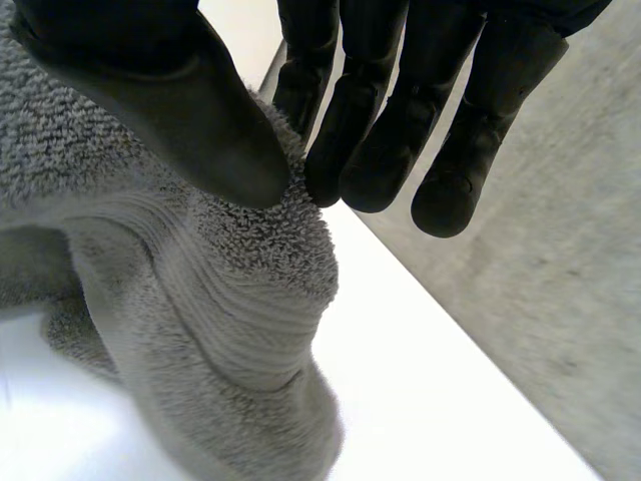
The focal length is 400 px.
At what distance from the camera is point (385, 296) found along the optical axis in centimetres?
56.0

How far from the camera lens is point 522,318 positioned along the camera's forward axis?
0.546m

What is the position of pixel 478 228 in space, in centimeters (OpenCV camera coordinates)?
(23.9, -1.2, 58.5)

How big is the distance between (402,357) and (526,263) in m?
0.224

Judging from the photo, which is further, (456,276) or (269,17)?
(269,17)

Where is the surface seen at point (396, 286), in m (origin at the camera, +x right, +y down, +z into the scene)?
(0.119, 0.074, 0.595)

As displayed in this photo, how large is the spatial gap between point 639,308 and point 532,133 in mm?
251

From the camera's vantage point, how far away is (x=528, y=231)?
538 millimetres

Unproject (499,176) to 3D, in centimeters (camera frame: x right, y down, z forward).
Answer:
(26.1, -8.6, 56.4)

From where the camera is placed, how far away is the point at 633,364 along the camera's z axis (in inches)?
18.29

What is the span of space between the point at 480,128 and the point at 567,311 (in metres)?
0.499

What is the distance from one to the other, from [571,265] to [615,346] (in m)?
0.107

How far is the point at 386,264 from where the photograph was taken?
2.065ft

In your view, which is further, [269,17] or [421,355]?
[269,17]

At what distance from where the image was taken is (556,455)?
484mm

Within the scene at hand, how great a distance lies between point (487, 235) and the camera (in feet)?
1.889

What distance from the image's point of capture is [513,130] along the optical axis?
549 mm

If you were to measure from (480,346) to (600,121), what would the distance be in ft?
1.112

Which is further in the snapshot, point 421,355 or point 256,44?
point 256,44

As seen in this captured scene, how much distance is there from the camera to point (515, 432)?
482mm

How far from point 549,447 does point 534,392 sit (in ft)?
0.229
